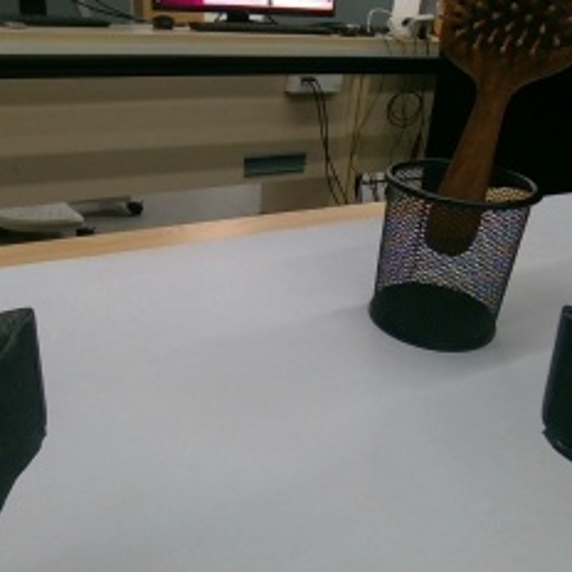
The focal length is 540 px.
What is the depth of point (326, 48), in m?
1.391
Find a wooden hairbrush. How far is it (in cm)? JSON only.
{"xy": [511, 40], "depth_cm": 29.8}
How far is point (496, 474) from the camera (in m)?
0.242
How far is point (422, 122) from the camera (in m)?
1.741
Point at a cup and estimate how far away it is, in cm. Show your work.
Pixel: (440, 292)
Edges: (380, 247), (512, 265)
Span in the image = √((512 - 380)² + (265 - 247)²) = 133 px
True span ≈ 7.6 cm
Distance from the camera = focal length × true span / span in the image = 540 × 7.6 / 133 = 30.9 cm
